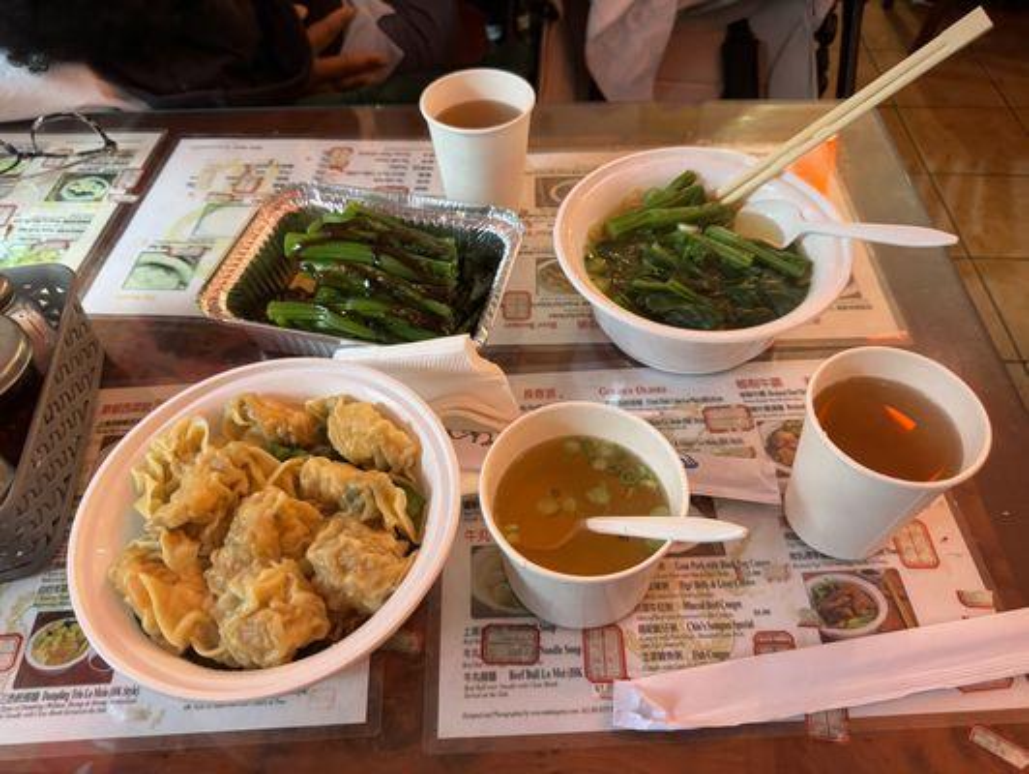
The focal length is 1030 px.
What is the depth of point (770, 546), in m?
0.50
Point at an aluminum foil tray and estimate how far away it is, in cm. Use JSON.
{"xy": [306, 204], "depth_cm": 63.0}
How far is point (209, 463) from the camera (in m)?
0.47
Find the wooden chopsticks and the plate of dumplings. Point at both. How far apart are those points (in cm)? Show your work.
Wooden chopsticks: at (859, 103), depth ~ 53.0 cm
Plate of dumplings: at (262, 529), depth ~ 45.4 cm
Gap across the image ~ 35.7 cm
Depth gap = 53.0 - 45.4 = 7.6 cm
Straight-line distance = sqrt(gap across the image**2 + depth gap**2) = sqrt(35.7**2 + 7.6**2) = 36.5 cm
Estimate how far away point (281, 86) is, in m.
0.77
